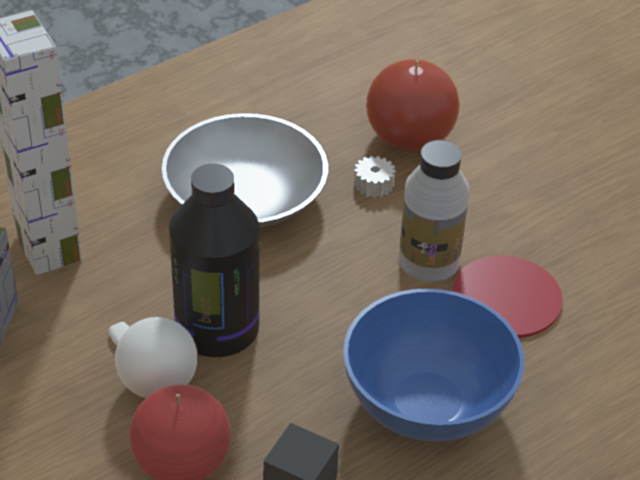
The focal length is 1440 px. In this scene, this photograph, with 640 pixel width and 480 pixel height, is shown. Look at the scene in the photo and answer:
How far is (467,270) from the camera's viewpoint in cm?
113.6

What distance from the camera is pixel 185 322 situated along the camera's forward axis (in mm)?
1053

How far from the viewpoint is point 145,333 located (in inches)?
39.58

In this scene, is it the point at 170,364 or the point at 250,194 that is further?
the point at 250,194

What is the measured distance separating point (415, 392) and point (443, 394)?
0.067 feet

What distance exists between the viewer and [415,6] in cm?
140.1

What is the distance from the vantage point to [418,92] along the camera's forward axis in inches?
47.00

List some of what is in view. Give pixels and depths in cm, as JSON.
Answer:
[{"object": "bottle", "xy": [216, 264], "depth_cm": 100.0}]

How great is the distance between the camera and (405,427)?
0.97 metres

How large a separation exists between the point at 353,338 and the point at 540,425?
0.486ft

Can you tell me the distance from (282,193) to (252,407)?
0.742 ft

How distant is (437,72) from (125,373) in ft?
1.28

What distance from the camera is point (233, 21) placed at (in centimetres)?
249.6

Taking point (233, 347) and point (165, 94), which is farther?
point (165, 94)

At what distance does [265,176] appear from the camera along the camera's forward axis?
120.9cm

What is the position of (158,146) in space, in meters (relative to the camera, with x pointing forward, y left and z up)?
(1.239, 0.139, 0.081)

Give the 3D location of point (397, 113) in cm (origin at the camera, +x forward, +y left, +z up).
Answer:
(119.6, -6.4, 10.5)
